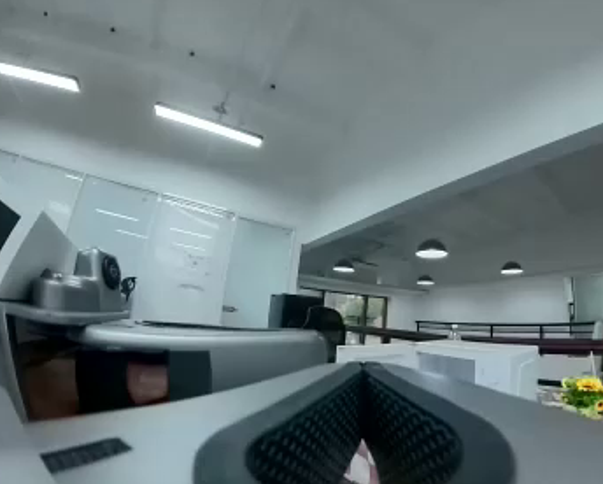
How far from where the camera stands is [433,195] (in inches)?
79.61

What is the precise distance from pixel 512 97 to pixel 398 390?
2.168 metres

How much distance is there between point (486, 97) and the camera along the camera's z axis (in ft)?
5.083

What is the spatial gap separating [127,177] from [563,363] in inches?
270.25

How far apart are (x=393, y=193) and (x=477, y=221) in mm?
3055

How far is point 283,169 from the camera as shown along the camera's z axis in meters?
4.546

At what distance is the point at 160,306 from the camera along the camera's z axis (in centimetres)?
343.4

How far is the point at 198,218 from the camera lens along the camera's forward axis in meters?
3.832

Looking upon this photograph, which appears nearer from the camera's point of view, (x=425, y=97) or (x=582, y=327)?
(x=425, y=97)

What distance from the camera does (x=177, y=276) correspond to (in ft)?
11.768

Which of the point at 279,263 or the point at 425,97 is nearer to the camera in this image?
the point at 425,97

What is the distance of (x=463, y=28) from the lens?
1.764 metres

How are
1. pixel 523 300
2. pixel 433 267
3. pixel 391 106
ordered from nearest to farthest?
pixel 391 106 → pixel 523 300 → pixel 433 267

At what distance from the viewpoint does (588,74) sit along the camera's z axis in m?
0.821

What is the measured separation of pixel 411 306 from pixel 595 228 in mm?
4545

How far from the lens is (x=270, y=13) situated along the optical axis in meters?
2.217

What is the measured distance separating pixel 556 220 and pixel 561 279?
4.445ft

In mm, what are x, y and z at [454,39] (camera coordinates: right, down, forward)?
(1358, -1982, 1878)

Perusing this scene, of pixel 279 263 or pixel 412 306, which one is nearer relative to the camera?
pixel 279 263

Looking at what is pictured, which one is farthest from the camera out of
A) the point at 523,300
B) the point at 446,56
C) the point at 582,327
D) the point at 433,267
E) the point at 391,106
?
the point at 433,267

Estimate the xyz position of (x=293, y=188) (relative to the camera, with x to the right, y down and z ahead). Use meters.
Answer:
(-0.144, -0.881, 4.397)

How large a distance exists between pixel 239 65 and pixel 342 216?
88.53 inches

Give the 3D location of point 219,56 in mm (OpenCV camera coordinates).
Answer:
(-1052, -2145, 2812)
